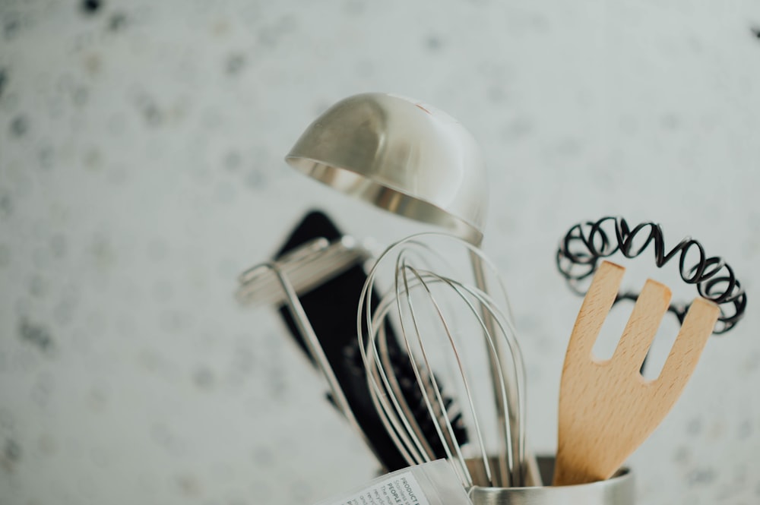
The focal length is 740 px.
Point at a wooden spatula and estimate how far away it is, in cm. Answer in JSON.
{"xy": [618, 380], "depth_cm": 29.4}
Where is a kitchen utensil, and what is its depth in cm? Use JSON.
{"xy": [402, 165], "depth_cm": 27.8}
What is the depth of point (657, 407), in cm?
28.5
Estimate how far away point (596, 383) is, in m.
0.298
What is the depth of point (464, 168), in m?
0.289
